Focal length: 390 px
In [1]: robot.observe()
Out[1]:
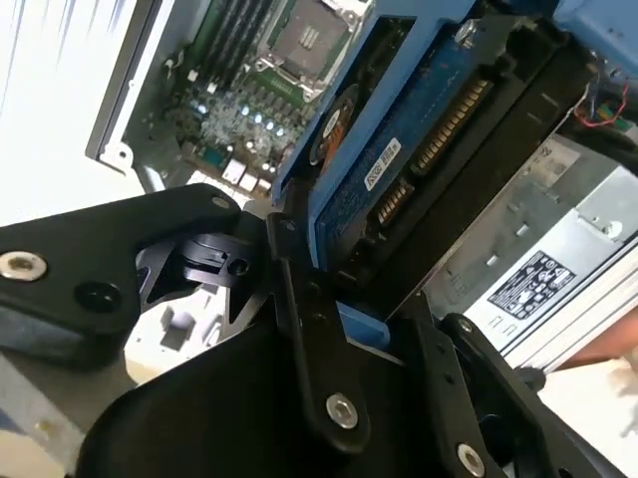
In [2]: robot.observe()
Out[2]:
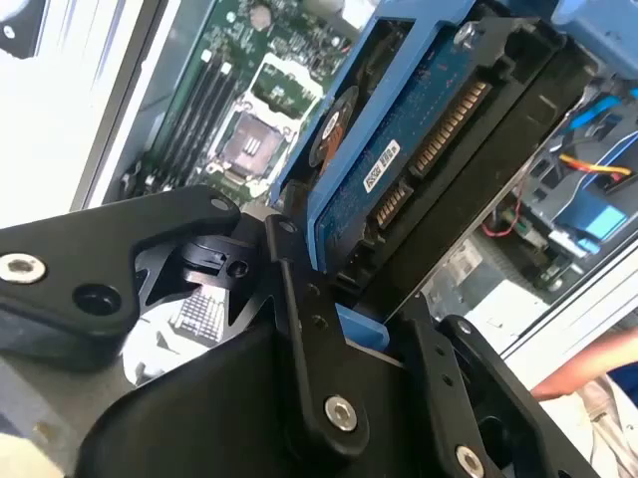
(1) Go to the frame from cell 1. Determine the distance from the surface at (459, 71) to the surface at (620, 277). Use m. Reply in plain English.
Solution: They're about 0.370 metres apart.
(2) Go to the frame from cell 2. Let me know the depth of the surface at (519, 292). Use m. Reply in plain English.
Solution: Roughly 0.363 metres from the viewpoint.
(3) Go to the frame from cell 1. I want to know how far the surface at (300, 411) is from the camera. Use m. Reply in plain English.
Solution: Around 0.062 metres.
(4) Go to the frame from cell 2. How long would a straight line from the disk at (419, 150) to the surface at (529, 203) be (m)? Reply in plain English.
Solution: 0.324 metres
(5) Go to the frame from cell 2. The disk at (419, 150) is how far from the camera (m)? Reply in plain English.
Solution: 0.095 metres from the camera.
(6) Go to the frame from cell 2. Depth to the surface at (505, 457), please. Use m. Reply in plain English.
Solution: Depth: 0.091 metres.
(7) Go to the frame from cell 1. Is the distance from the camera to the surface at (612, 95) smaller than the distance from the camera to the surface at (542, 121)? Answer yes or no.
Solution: no
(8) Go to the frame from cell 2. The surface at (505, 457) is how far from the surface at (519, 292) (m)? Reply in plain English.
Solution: Around 0.307 metres, point to point.
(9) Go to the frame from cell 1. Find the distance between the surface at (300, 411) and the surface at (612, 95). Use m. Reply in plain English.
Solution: approx 0.414 metres
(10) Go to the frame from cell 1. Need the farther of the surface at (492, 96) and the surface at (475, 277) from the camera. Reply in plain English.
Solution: The surface at (475, 277).
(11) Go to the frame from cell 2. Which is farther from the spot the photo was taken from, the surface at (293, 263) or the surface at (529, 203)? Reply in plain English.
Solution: The surface at (529, 203) is farther.
